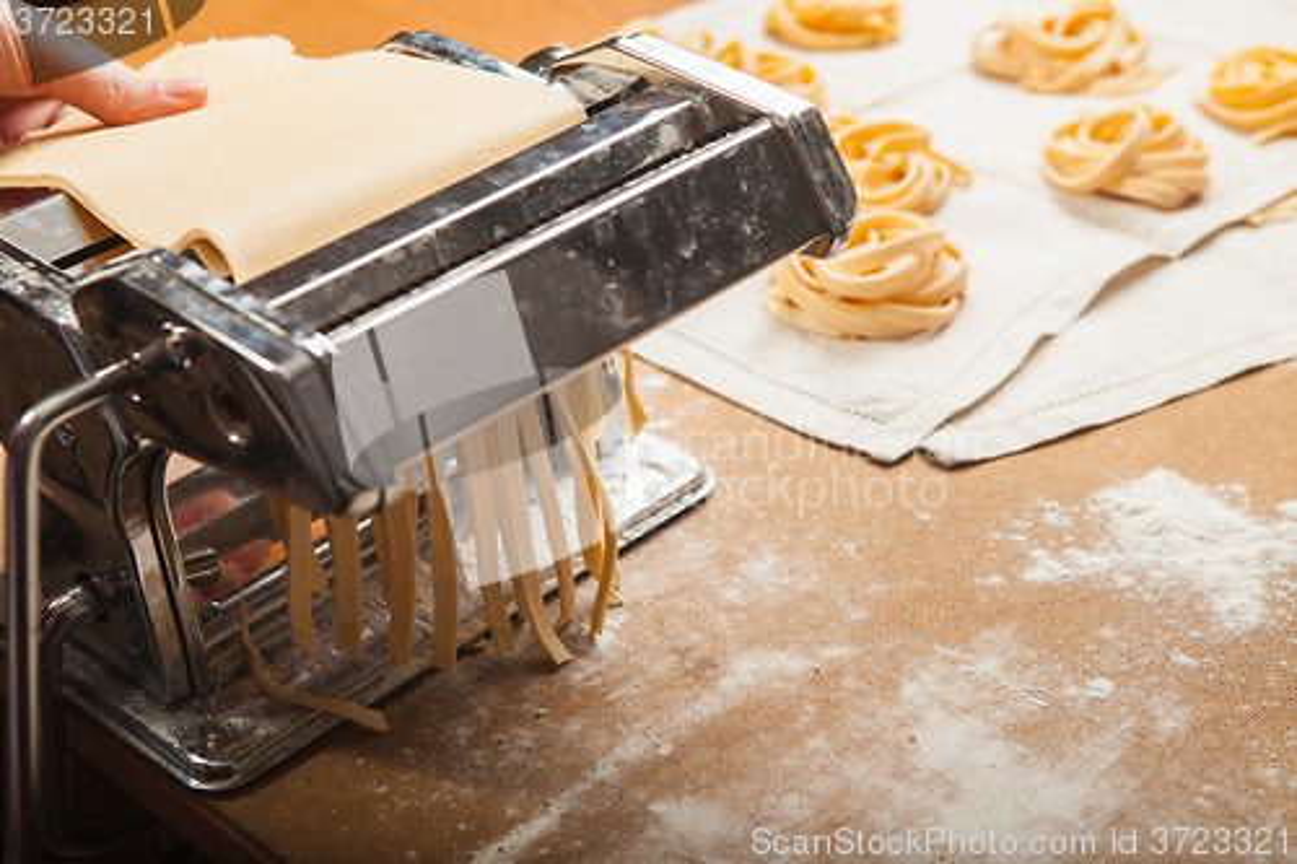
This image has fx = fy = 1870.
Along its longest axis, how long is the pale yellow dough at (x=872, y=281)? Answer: 0.075 m
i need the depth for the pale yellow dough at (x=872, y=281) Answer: 0.682 m
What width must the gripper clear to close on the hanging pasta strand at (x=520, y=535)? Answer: 0.007 m
